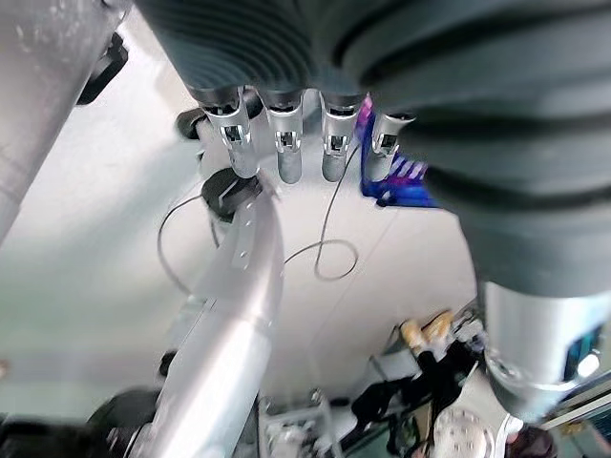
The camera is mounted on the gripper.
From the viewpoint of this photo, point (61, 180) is 759 mm away.
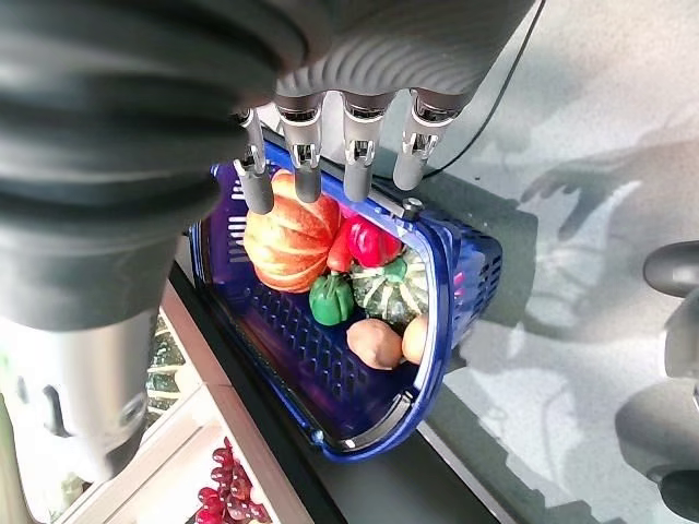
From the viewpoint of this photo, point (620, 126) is 466 mm away.
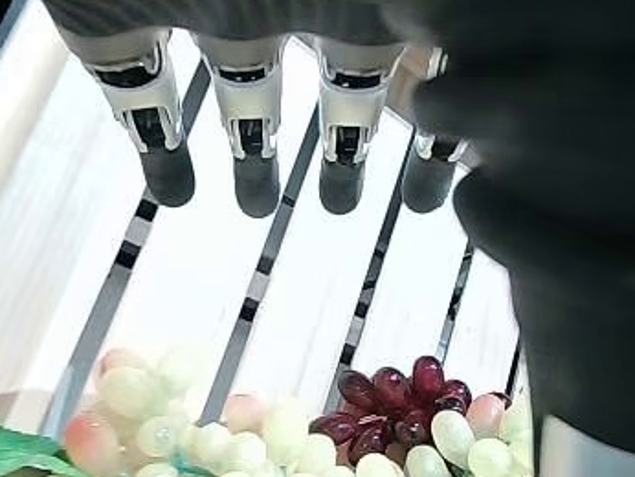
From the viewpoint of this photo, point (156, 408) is 257 mm away.
